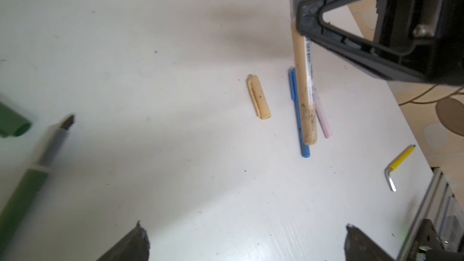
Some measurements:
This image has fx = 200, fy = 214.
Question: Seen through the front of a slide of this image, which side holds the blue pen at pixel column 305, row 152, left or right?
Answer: right

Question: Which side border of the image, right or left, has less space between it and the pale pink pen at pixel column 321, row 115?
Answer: right

